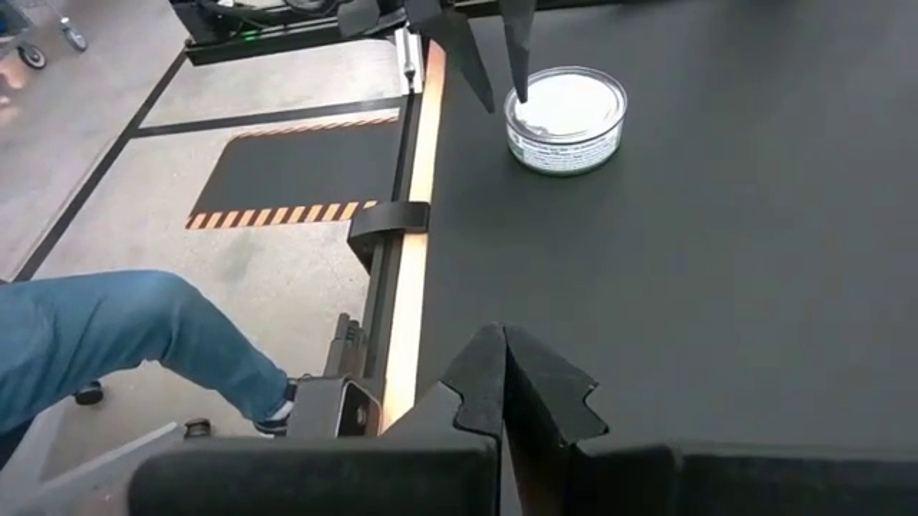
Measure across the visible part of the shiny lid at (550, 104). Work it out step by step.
Physical size ≈ 8.3 cm
Edge pixels: (505, 104), (626, 104)
Size in the image = 626 - 505 = 121 px
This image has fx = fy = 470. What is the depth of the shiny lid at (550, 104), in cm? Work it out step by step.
Depth = focal length · physical size / size in the image = 470 · 8.3 / 121 = 32.2 cm
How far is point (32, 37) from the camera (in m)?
2.564
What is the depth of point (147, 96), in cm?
217.3
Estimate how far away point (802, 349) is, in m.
0.238
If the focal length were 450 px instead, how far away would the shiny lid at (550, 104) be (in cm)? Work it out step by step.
Depth = focal length · physical size / size in the image = 450 · 8.3 / 121 = 30.9 cm
